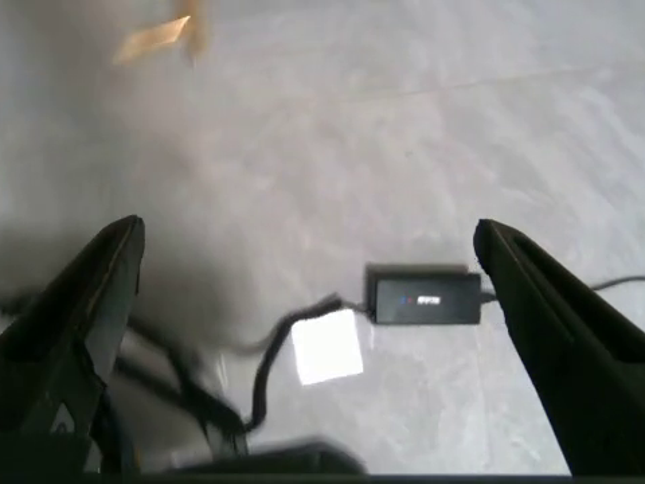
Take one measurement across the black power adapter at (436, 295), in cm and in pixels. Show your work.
Actual span ≈ 20.7 cm
Edge pixels: (366, 295), (481, 295)
Apparent span = 481 − 366 = 115 px
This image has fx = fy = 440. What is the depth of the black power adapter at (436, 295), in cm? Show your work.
Distance = focal length × actual span ÷ apparent span = 440 × 20.7 ÷ 115 = 79.2 cm
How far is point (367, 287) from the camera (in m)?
0.833
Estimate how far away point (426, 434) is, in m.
0.843
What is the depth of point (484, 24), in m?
0.843
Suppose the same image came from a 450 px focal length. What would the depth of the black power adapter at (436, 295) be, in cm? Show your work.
Distance = focal length × actual span ÷ apparent span = 450 × 20.7 ÷ 115 = 81.0 cm
